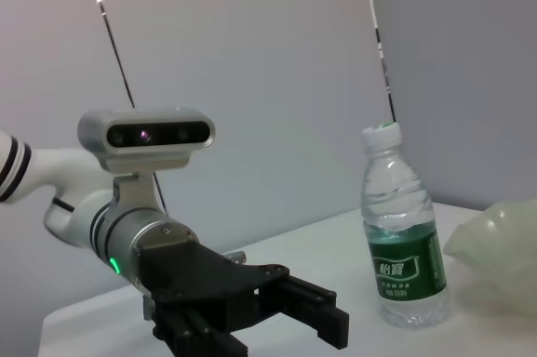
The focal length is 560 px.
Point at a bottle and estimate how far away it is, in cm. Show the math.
Position in the image: (403, 232)
Edge pixels: (380, 125), (419, 327)
Span in the image = sqrt((419 - 380)^2 + (327 - 125)^2) = 206 px
Real span: about 18.0 cm
Distance = focal length * real span / span in the image = 560 * 18.0 / 206 = 48.9 cm
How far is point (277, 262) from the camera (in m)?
0.77
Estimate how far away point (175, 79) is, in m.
0.83
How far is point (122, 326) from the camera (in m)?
0.68
